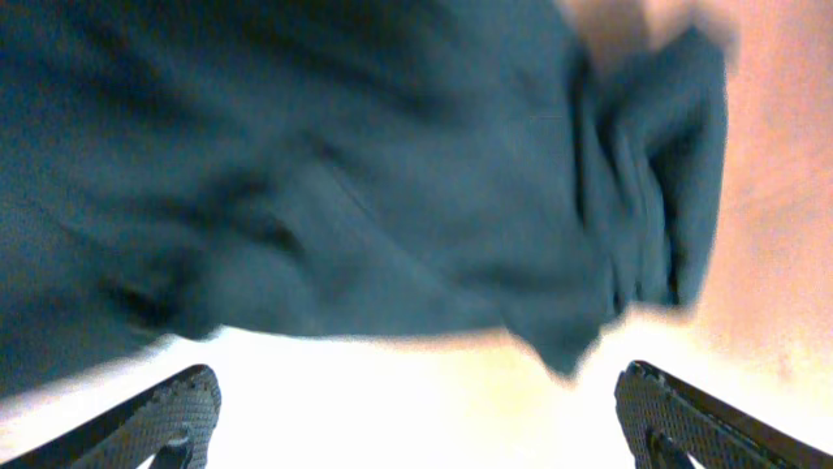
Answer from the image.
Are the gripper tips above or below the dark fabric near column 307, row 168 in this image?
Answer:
Below
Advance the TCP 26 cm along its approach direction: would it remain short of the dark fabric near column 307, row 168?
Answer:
No
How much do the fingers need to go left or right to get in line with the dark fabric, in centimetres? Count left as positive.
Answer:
5.2
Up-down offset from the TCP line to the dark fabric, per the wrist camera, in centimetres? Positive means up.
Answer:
1.3
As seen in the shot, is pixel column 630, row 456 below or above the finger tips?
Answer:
Below
